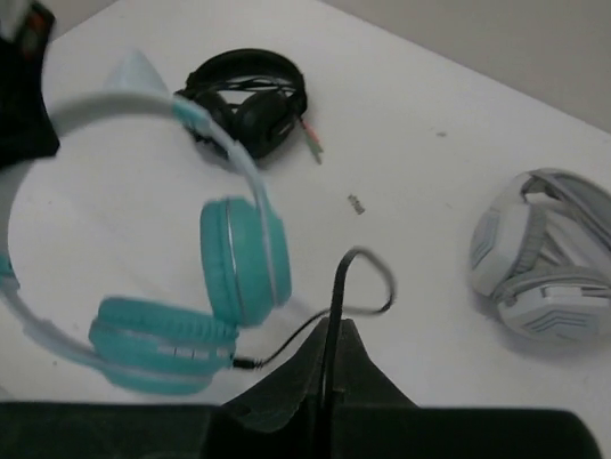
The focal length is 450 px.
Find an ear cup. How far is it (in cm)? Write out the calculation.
Pixel: (173, 348)
Edge pixels: (89, 334), (230, 364)
Apparent span = √((230 - 89)² + (364 - 334)²) = 144 px
Physical span ≈ 8.4 cm
Depth = focal length · physical span / apparent span = 450 · 8.4 / 144 = 26.2 cm
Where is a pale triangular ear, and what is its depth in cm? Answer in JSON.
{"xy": [135, 74], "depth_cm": 29.7}
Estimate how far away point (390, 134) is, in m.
0.60
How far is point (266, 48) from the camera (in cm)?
67.6
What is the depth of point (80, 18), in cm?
68.5
